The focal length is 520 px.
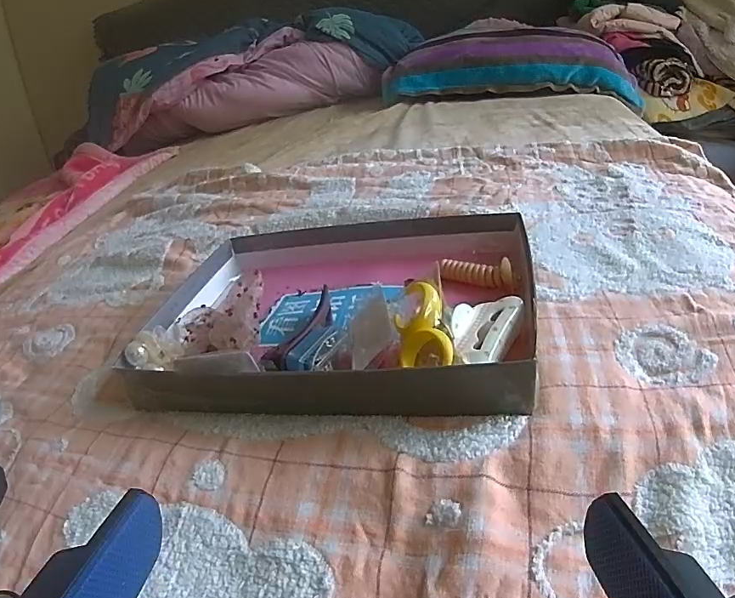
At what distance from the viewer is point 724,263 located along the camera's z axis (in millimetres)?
396

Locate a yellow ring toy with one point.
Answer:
(425, 339)

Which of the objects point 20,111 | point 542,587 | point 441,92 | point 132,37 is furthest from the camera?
point 20,111

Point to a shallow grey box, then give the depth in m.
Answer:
[325, 394], 0.320 m

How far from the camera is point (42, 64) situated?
228.9 centimetres

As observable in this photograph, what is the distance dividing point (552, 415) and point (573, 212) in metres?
0.332

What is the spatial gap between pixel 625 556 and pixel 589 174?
2.117 feet

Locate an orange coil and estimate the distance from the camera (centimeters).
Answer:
[473,272], 43.0 centimeters

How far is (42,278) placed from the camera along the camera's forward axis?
69.5cm

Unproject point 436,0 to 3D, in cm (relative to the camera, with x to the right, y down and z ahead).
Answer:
(26.2, -117.5, 179.4)

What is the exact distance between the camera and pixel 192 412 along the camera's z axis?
1.178ft

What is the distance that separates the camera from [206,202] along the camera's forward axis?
773 millimetres

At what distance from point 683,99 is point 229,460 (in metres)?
1.615

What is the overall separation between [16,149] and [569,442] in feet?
10.237

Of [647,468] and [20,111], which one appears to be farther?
[20,111]

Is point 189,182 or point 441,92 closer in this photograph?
point 189,182

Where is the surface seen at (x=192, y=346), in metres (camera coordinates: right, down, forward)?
(-0.135, 0.035, 0.387)

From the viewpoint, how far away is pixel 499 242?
0.476 m

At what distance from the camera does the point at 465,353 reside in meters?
0.316

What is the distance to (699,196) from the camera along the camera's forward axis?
1.785 ft
